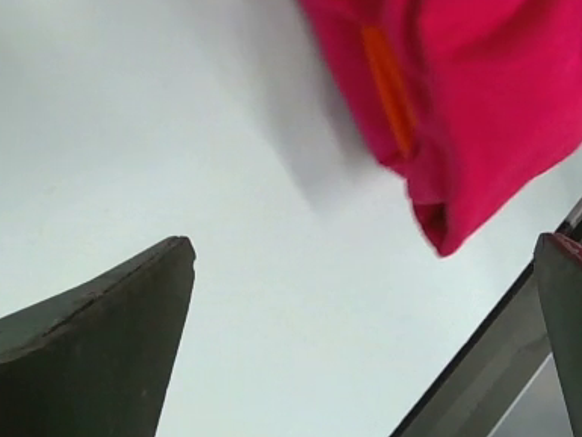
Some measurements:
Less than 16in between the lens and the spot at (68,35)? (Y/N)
Y
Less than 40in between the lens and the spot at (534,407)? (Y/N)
Y
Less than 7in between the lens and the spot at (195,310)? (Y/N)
N
